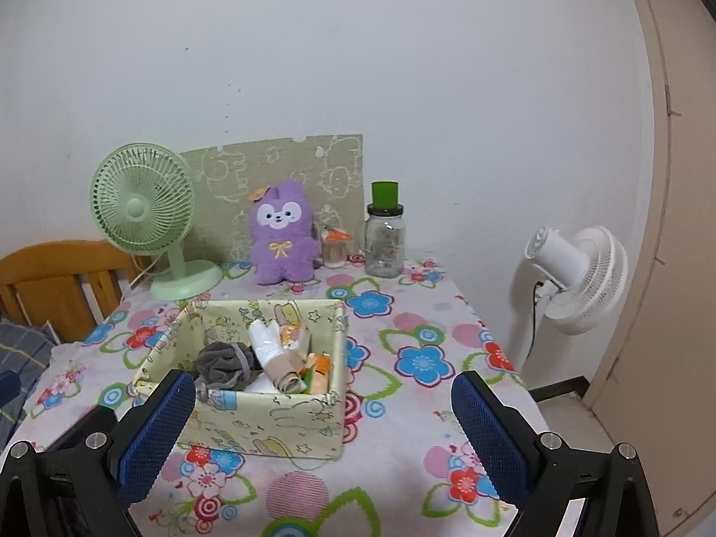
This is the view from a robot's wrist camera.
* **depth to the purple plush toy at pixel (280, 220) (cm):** 62
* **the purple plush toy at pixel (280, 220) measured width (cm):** 13
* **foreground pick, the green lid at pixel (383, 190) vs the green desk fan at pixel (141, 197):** green desk fan
